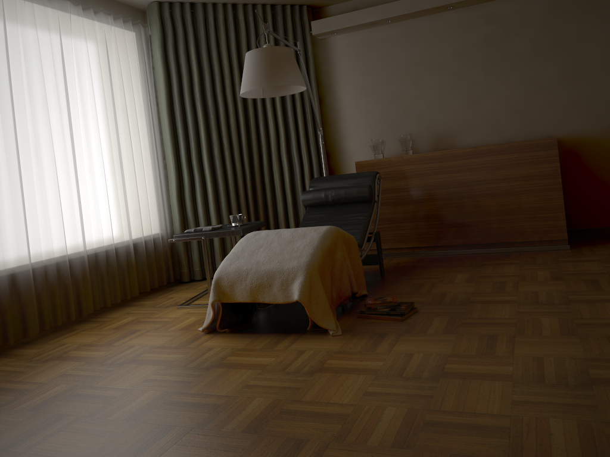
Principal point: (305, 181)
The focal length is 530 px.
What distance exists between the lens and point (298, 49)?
422 centimetres

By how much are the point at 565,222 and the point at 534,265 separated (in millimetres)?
628

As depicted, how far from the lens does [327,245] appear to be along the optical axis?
299 centimetres

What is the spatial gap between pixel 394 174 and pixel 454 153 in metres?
0.55

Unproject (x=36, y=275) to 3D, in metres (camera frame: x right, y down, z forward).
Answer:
(-1.72, 0.61, 3.37)

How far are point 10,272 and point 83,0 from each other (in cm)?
214

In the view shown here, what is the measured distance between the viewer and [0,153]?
10.6 feet

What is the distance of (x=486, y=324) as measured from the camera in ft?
8.53

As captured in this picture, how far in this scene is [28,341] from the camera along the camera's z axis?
330cm

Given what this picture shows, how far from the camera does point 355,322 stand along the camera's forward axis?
288 cm

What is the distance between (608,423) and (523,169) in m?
2.92

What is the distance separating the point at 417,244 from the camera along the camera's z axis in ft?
15.1

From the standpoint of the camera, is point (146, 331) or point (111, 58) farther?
point (111, 58)

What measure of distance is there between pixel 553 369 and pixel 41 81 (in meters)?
3.41

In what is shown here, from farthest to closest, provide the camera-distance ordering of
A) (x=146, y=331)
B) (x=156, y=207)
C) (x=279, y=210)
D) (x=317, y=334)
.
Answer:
1. (x=279, y=210)
2. (x=156, y=207)
3. (x=146, y=331)
4. (x=317, y=334)

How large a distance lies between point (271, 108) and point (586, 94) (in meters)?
2.74

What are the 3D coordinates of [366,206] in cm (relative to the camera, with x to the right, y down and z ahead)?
(47, 20, 402)

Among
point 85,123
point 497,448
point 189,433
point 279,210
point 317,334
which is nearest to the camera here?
point 497,448

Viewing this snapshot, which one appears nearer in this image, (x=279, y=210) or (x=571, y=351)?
(x=571, y=351)

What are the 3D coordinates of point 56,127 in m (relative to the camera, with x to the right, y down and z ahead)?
(-1.72, -0.37, 3.64)

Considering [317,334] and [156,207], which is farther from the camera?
[156,207]

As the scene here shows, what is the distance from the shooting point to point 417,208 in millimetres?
4597

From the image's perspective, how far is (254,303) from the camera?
3.26m
